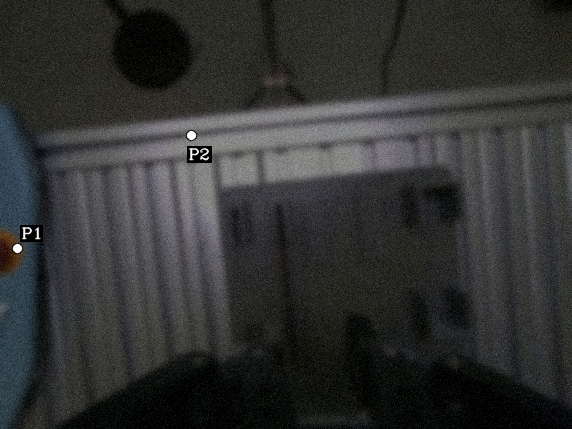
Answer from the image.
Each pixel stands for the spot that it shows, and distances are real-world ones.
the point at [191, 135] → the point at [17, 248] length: 170 mm.
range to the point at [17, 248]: 285 mm.
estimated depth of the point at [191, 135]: 317 mm.
